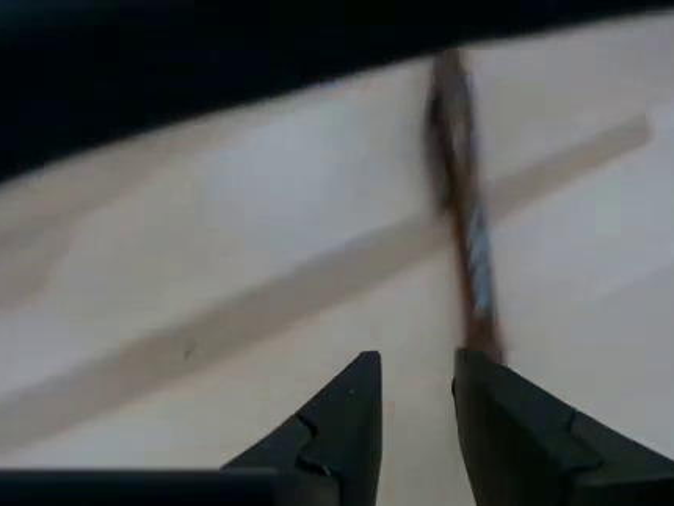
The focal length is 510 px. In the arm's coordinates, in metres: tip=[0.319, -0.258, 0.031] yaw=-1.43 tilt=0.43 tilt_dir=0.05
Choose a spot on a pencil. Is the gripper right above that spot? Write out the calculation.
Pencil: at (461, 235)
Spot straight below the gripper: (403, 362)
Offset right in the image ~ 0.017 m
Offset up in the image ~ 0.037 m
Image right, in the arm's axes = (cos(yaw), sin(yaw)) = (cos(-1.43), sin(-1.43)) = (0.140, -0.990)
Image up, in the arm's axes = (-sin(yaw), cos(yaw)) = (0.990, 0.140)
Move = offset right * image right + offset up * image up = 0.017 * (0.140, -0.990) + 0.037 * (0.990, 0.140) = (0.039, -0.012) m
New position = tip + move = (0.319, -0.258) + (0.039, -0.012) = (0.358, -0.270) m
Distance to move = sqrt(0.039**2 + (-0.012)**2) = 0.041 m
Lined up (within 0.02 m)? 0.041 >= 0.02, so no
